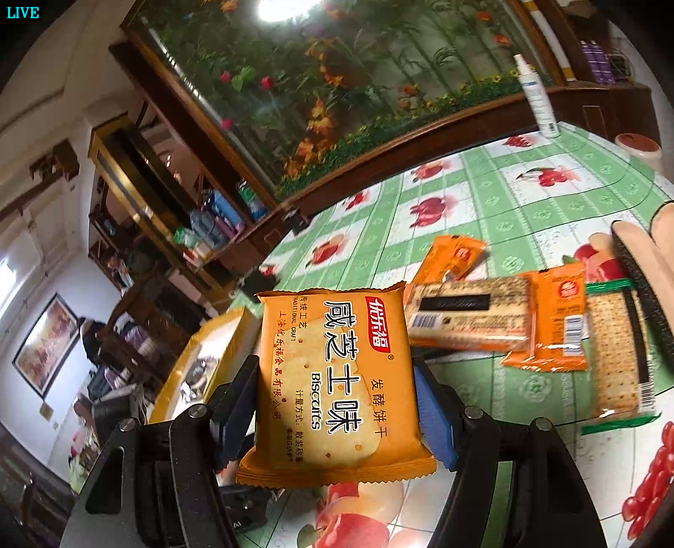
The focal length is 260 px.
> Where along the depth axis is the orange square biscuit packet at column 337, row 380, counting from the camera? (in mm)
Approximately 104 mm.
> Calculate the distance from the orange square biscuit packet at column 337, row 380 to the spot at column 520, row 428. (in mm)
Somewhere around 77 mm.
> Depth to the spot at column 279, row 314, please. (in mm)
Close to 123 mm.
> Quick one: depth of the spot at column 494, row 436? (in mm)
Around 60 mm.
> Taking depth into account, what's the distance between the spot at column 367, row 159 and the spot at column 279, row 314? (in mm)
That's roughly 1220 mm.
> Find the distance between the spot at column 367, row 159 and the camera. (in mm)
1137 mm, roughly.
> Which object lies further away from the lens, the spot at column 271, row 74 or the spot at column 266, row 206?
The spot at column 266, row 206.
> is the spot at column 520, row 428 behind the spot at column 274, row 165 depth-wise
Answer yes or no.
no
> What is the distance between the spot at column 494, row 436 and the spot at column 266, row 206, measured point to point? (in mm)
That's roughly 1685 mm.
